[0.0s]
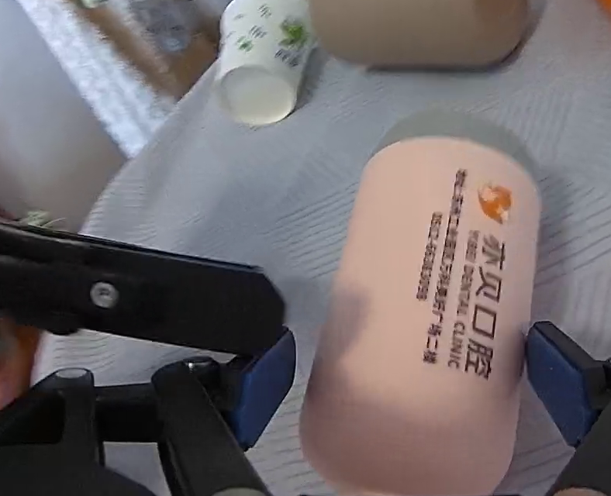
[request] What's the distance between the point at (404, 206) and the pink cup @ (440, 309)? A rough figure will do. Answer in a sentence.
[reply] A straight line from the point at (404, 206) to the pink cup @ (440, 309) would be 3 cm long.
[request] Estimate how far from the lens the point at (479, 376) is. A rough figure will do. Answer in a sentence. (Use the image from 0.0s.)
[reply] The point at (479, 376) lies at roughly 12 cm from the camera.
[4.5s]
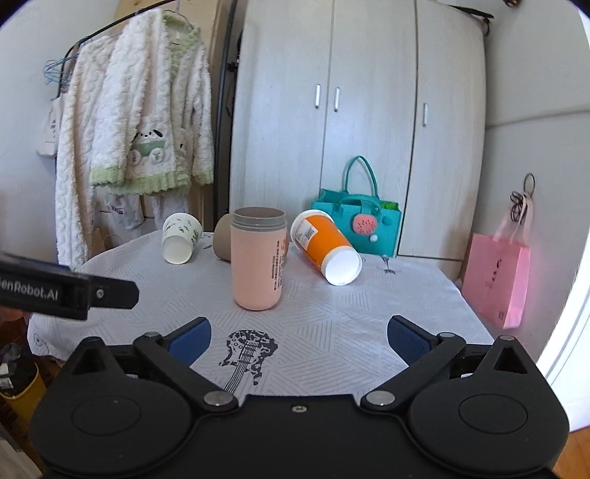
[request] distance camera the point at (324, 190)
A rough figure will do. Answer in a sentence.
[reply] The point at (324, 190) lies at roughly 99 cm from the camera.
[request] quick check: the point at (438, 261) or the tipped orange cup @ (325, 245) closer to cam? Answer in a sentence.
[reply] Of the tipped orange cup @ (325, 245) and the point at (438, 261), the one nearer the lens is the tipped orange cup @ (325, 245).
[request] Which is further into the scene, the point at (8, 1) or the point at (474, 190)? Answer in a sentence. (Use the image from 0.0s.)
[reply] Of the pair the point at (8, 1) and the point at (474, 190), the one farther out is the point at (8, 1).
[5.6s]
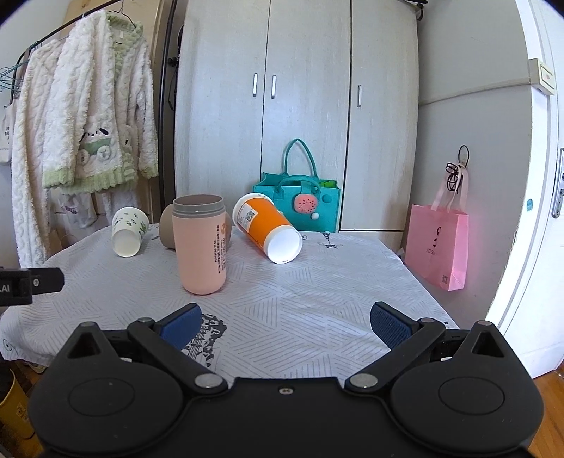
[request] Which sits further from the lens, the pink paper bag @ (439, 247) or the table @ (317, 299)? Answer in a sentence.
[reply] Out of the table @ (317, 299) and the pink paper bag @ (439, 247), the one further from the camera is the pink paper bag.
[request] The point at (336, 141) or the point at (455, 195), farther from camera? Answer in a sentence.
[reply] For the point at (336, 141) versus the point at (455, 195), the deeper object is the point at (336, 141).
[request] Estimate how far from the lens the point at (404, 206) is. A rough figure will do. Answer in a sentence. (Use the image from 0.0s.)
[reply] The point at (404, 206) appears at a camera distance of 15 cm.
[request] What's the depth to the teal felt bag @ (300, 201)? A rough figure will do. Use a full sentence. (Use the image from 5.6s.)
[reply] The camera's distance to the teal felt bag @ (300, 201) comes out to 86 cm.
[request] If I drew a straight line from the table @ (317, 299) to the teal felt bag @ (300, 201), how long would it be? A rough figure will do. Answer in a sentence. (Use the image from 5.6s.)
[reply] In the real scene, the table @ (317, 299) and the teal felt bag @ (300, 201) are separated by 58 cm, point to point.
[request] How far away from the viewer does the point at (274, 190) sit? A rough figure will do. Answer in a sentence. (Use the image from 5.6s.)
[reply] Relative to the camera, the point at (274, 190) sits at a depth of 86 cm.
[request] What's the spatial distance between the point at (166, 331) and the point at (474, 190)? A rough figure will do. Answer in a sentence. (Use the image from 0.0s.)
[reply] The distance from the point at (166, 331) to the point at (474, 190) is 8 cm.
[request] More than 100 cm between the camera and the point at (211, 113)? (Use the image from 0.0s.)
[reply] no
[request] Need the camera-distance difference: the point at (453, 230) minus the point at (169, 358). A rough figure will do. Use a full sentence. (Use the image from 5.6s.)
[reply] The distance from the camera to the point at (453, 230) minus the distance to the point at (169, 358) comes out to 67 cm.
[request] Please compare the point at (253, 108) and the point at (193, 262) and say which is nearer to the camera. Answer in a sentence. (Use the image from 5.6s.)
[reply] Comparing how far the point at (253, 108) and the point at (193, 262) are from the camera, the nearer is the point at (193, 262).
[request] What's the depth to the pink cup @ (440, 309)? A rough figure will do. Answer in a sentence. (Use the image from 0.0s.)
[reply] The pink cup @ (440, 309) appears at a camera distance of 12 cm.
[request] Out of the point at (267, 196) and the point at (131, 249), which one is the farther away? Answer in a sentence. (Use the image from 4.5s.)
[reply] Depth comparison of the point at (267, 196) and the point at (131, 249): the farther is the point at (267, 196).
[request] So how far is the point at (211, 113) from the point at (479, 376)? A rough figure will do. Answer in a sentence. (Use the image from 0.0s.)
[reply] The straight-line distance between the point at (211, 113) and the point at (479, 376) is 38 cm.
